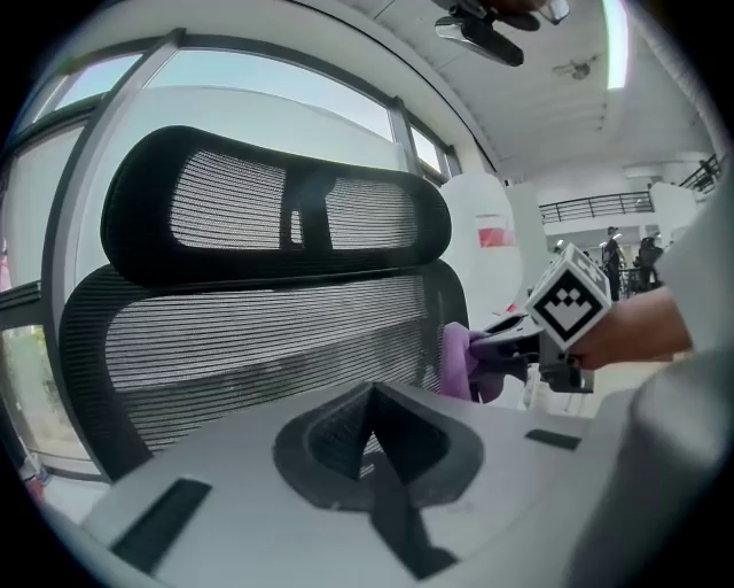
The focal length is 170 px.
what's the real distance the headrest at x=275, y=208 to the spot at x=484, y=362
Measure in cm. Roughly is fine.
roughly 35 cm

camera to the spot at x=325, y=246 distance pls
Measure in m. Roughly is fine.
0.20 m or so.

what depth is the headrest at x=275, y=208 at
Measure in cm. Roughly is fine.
About 17 cm from the camera.

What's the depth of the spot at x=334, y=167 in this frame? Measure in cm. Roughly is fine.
Somewhere near 21 cm.

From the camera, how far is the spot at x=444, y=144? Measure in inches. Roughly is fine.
The depth is 61 in.

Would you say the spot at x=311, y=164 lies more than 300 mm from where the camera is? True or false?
False

